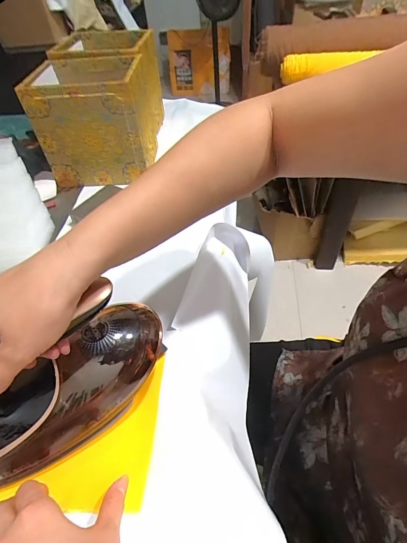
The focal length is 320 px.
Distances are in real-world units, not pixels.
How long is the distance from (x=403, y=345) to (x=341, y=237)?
123.4 cm

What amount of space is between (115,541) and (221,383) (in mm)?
168

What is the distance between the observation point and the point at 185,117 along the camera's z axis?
880mm

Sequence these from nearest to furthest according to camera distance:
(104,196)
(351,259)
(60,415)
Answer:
(60,415) < (104,196) < (351,259)

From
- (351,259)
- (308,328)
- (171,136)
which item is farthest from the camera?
(351,259)

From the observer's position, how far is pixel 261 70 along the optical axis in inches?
38.48

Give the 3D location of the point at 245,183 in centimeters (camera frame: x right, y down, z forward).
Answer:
(3.9, -8.1, 29.5)

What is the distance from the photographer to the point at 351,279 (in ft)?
4.47

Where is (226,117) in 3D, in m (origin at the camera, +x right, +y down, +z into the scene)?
(0.021, -0.138, 0.288)

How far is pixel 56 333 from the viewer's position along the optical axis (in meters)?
0.23

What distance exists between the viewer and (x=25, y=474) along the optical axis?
0.29 m

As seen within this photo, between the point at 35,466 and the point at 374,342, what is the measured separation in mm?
312

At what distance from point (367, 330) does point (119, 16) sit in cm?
181.4

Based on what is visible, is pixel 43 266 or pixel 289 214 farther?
pixel 289 214

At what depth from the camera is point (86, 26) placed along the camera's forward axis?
1206 millimetres

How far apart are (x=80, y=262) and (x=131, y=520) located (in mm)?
226

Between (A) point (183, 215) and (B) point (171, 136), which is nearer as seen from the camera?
(A) point (183, 215)

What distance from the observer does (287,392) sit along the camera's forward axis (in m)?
0.43

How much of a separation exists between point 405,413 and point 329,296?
1192 millimetres

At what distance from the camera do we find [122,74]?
2.036ft

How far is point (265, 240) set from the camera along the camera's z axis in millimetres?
621

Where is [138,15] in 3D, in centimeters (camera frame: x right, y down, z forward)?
(-29.9, -118.3, 148.0)

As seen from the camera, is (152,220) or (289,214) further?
(289,214)
